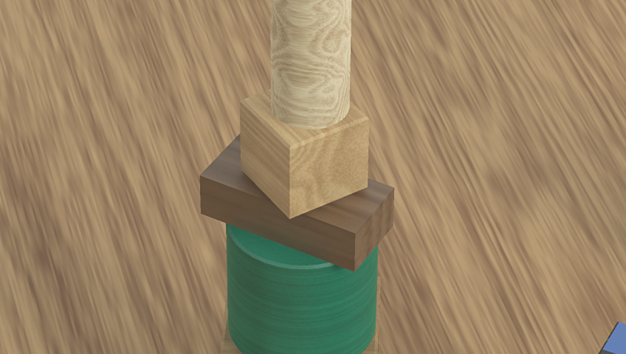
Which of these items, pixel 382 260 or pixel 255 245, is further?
pixel 382 260

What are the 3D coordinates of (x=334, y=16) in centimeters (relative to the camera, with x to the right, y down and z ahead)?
(0.7, -5.5, 86.0)

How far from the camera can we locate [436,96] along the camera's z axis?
3.868 ft

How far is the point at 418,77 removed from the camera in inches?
46.87

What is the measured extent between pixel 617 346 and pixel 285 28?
17.1 cm

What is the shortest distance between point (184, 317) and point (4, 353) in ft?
0.254

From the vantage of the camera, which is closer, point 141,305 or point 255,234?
point 255,234

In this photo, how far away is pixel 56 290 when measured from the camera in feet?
3.515

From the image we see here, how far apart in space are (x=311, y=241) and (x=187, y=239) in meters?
0.195

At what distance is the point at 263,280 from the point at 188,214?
19.6cm

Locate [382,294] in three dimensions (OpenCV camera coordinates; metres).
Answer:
(0.030, 0.051, 1.071)

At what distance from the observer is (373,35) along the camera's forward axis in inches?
47.87

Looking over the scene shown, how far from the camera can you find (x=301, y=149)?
884 millimetres

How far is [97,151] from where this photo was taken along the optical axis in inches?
45.08

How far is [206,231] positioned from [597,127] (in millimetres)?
195

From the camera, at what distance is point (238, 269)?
3.045 ft

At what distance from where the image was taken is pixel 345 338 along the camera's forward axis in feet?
3.083

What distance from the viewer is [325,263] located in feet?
2.992

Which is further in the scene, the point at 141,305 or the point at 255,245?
the point at 141,305

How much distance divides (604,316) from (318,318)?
0.181 metres

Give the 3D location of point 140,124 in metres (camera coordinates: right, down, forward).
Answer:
(-0.080, -0.025, 1.161)
